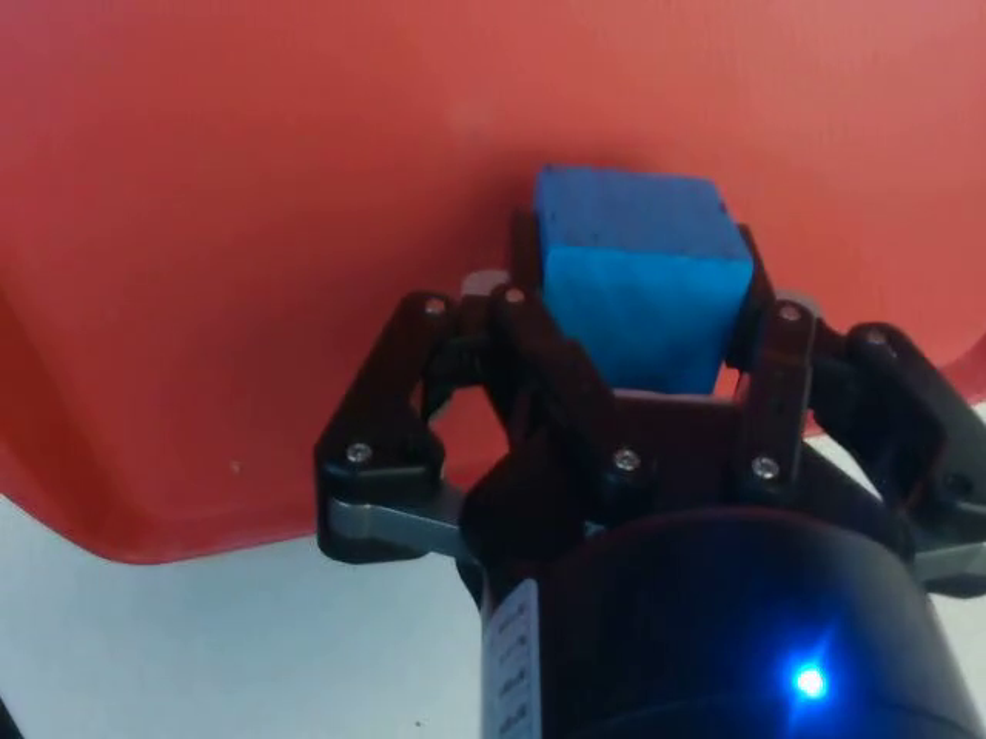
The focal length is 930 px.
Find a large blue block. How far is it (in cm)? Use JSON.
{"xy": [649, 262], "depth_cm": 19.4}
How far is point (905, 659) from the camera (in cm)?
10.7
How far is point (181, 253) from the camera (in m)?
0.291
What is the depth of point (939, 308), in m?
0.317
